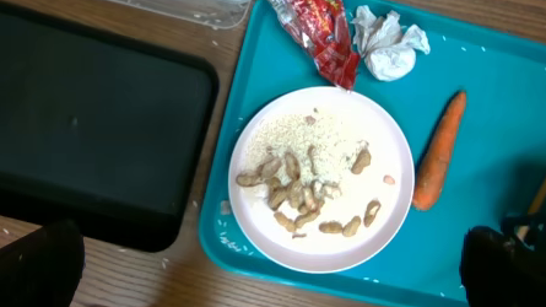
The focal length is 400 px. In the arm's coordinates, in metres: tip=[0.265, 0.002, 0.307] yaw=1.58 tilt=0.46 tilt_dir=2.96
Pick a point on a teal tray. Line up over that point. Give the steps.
Teal tray: at (530, 82)
Going straight down, the gripper lands at: (243, 134)
Error right in the image ≈ 0.312 m
Error up in the image ≈ 0.055 m
Image right, in the arm's axes = (cos(yaw), sin(yaw)) = (cos(1.58), sin(1.58)) = (-0.009, 1.000)
Image up, in the arm's axes = (-sin(yaw), cos(yaw)) = (-1.000, -0.009)
Move = error right × image right + error up × image up = 0.312 × (-0.009, 1.000) + 0.055 × (-1.000, -0.009) = (-0.058, 0.312) m
New position = tip + move = (0.265, 0.002) + (-0.058, 0.312) = (0.207, 0.314) m
Distance to move = √((-0.058)² + 0.312²) = 0.317 m
Lined up before the move (within 0.02 m)? 0.317 ≥ 0.02, so no
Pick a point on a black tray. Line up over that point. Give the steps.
Black tray: at (47, 104)
Going straight down, the gripper lands at: (243, 134)
Error right in the image ≈ -0.195 m
Error up in the image ≈ 0.027 m
Image right, in the arm's axes = (cos(yaw), sin(yaw)) = (cos(1.58), sin(1.58)) = (-0.009, 1.000)
Image up, in the arm's axes = (-sin(yaw), cos(yaw)) = (-1.000, -0.009)
Move = error right × image right + error up × image up = -0.195 × (-0.009, 1.000) + 0.027 × (-1.000, -0.009) = (-0.025, -0.195) m
New position = tip + move = (0.265, 0.002) + (-0.025, -0.195) = (0.240, -0.193) m
Distance to move = √((-0.025)² + (-0.195)²) = 0.197 m
Lined up before the move (within 0.02 m)? 0.197 ≥ 0.02, so no
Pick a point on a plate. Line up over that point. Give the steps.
Plate: at (344, 253)
Going straight down, the gripper lands at: (243, 134)
Error right in the image ≈ 0.104 m
Error up in the image ≈ -0.123 m
Image right, in the arm's axes = (cos(yaw), sin(yaw)) = (cos(1.58), sin(1.58)) = (-0.009, 1.000)
Image up, in the arm's axes = (-sin(yaw), cos(yaw)) = (-1.000, -0.009)
Move = error right × image right + error up × image up = 0.104 × (-0.009, 1.000) + (-0.123) × (-1.000, -0.009) = (0.122, 0.105) m
New position = tip + move = (0.265, 0.002) + (0.122, 0.105) = (0.387, 0.107) m
Distance to move = √(0.122² + 0.105²) = 0.161 m
Lined up before the move (within 0.02 m)? 0.161 ≥ 0.02, so no
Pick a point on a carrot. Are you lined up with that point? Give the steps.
Carrot: at (432, 173)
Going straight down, the gripper lands at: (243, 134)
Error right in the image ≈ 0.189 m
Error up in the image ≈ -0.039 m
Image right, in the arm's axes = (cos(yaw), sin(yaw)) = (cos(1.58), sin(1.58)) = (-0.009, 1.000)
Image up, in the arm's axes = (-sin(yaw), cos(yaw)) = (-1.000, -0.009)
Move = error right × image right + error up × image up = 0.189 × (-0.009, 1.000) + (-0.039) × (-1.000, -0.009) = (0.037, 0.189) m
New position = tip + move = (0.265, 0.002) + (0.037, 0.189) = (0.302, 0.191) m
Distance to move = √(0.037² + 0.189²) = 0.193 m
Lined up (within 0.02 m)? 0.193 ≥ 0.02, so no
